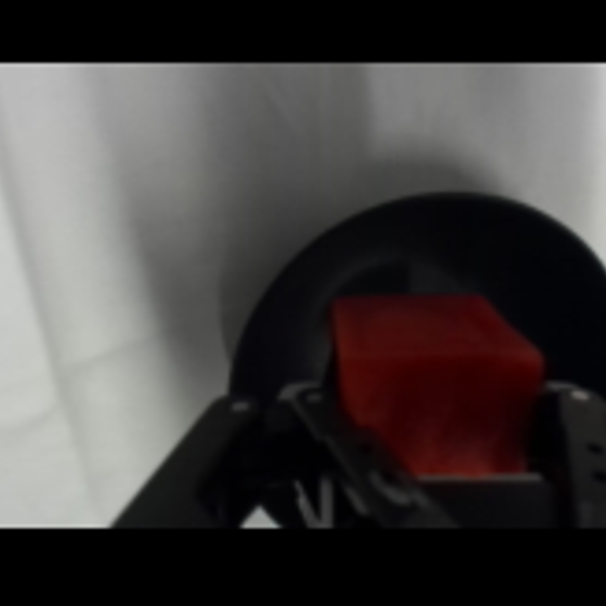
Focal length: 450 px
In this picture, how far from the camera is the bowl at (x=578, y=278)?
6.9 inches
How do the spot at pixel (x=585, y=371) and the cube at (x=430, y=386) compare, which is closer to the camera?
the cube at (x=430, y=386)
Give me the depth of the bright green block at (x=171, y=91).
not in the image
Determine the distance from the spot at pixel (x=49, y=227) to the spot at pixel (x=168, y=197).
2.1 inches
